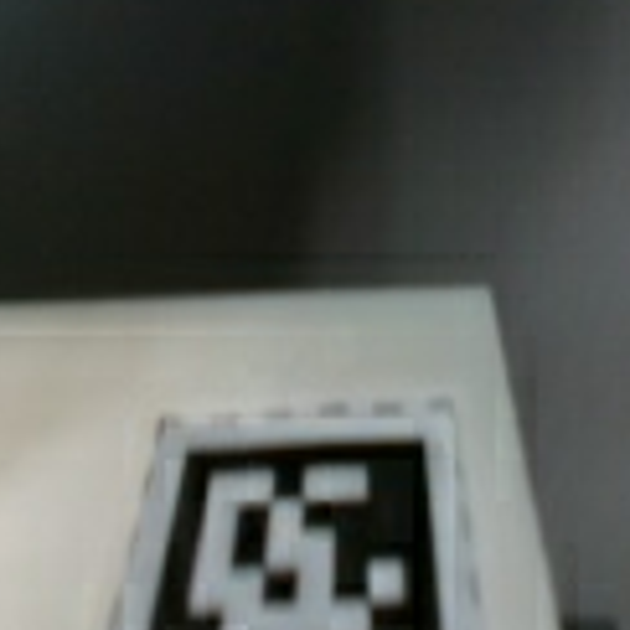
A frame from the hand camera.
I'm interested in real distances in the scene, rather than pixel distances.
Distance (the spot at pixel (477, 111), the spot at pixel (580, 271))	2.2 cm.
Euclidean the spot at pixel (544, 136)–the spot at pixel (121, 276)	6.3 cm.
spatial distance the spot at pixel (565, 420) to the spot at pixel (374, 147)	4.0 cm.
the spot at pixel (121, 276) depth from viewpoint	12.1 cm.
the spot at pixel (544, 136) distance from lens	11.6 cm.
the spot at pixel (565, 420) depth value	12.7 cm.
